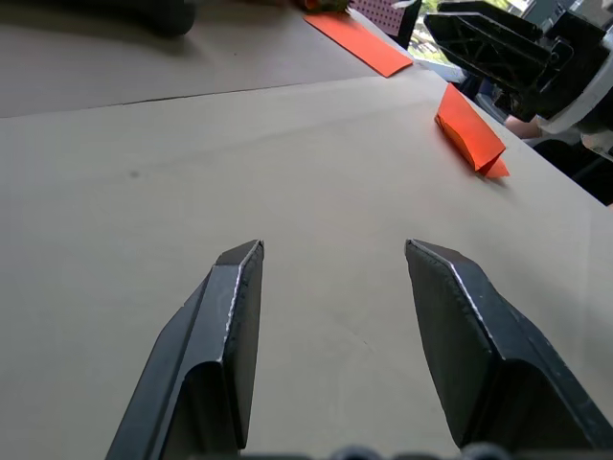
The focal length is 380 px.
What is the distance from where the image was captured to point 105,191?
0.691 ft

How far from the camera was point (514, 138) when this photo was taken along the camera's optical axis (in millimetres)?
606

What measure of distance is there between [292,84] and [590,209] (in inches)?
17.59

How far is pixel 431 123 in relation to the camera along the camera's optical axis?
495 mm

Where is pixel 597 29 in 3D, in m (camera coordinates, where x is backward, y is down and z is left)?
(-0.212, -0.112, -0.165)

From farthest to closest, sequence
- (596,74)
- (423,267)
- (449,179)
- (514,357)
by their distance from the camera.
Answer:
(449,179), (596,74), (423,267), (514,357)

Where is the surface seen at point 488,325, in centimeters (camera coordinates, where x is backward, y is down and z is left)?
(-6.4, 1.7, -3.1)

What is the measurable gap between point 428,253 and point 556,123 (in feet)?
0.699

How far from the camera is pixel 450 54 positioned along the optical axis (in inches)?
9.49

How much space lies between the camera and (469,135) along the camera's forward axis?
1.564ft

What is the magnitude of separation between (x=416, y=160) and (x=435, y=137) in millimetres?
86

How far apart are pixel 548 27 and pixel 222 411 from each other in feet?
0.966

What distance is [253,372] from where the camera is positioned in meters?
0.077

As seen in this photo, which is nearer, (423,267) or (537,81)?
(423,267)

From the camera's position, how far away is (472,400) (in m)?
0.065

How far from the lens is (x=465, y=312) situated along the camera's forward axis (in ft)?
0.223

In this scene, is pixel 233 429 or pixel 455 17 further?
pixel 455 17

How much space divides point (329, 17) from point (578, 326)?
1.838 feet

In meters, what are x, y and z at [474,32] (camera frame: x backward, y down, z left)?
(-0.226, -0.118, -0.101)

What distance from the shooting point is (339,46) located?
556 mm

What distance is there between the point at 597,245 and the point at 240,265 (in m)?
0.504

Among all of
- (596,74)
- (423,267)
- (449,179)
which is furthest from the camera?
(449,179)

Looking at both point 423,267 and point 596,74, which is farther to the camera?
point 596,74
